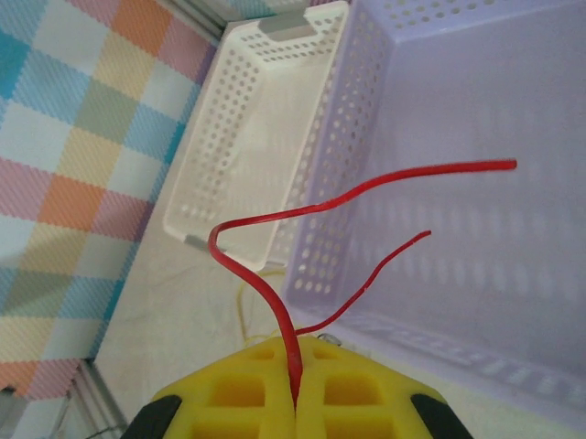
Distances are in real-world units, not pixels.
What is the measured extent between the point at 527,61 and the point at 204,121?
376mm

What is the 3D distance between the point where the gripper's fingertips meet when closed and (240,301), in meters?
0.397

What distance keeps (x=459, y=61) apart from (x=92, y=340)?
2.618ft

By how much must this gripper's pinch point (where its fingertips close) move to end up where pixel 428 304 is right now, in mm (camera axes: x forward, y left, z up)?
(229, -125, -40)

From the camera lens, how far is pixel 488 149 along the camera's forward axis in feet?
1.053

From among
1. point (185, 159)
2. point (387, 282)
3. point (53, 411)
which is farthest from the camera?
point (53, 411)

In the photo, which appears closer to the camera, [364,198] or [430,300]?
[430,300]

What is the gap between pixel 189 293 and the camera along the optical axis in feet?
1.812

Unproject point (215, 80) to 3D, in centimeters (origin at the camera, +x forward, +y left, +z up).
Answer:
(49.8, 10.1, 19.6)

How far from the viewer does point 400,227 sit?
1.169 feet

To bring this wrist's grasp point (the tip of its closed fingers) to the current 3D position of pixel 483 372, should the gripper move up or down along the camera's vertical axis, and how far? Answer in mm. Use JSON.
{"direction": "down", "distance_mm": 61}

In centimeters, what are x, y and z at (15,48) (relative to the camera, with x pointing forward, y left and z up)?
(52.5, 40.3, 25.5)

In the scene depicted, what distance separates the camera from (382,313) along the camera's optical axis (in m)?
0.348

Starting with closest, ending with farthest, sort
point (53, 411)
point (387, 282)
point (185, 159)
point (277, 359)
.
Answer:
point (277, 359) → point (387, 282) → point (185, 159) → point (53, 411)

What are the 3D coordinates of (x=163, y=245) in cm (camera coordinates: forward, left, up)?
(63.0, 22.0, -4.3)

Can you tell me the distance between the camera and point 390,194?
371 millimetres

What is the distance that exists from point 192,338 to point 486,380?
40.7cm

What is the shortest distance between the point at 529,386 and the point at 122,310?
25.51 inches

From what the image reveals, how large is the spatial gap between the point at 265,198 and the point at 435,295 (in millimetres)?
252

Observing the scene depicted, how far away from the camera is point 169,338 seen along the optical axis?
55.6 cm

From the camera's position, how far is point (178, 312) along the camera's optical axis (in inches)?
21.97

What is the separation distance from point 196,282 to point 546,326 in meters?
0.436

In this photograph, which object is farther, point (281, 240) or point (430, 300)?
point (281, 240)

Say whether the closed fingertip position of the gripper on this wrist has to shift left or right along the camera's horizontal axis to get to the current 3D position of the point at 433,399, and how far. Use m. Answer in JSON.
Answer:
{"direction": "right", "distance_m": 0.024}

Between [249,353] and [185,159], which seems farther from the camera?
[185,159]

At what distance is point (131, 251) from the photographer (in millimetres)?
738

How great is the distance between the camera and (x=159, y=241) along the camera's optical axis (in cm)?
64.0
